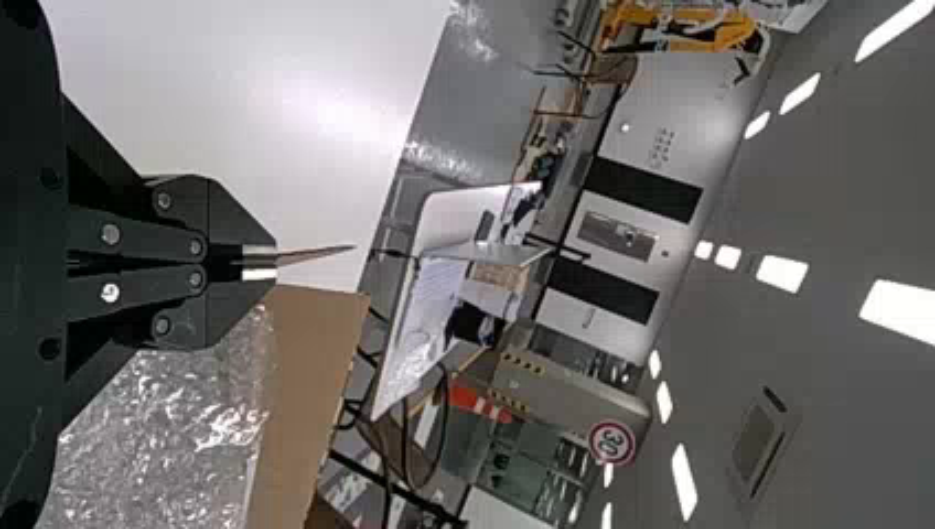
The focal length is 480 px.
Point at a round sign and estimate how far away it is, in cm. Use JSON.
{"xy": [611, 439], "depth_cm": 465.0}
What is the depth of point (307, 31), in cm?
38.6
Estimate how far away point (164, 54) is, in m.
0.293
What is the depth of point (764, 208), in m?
6.154
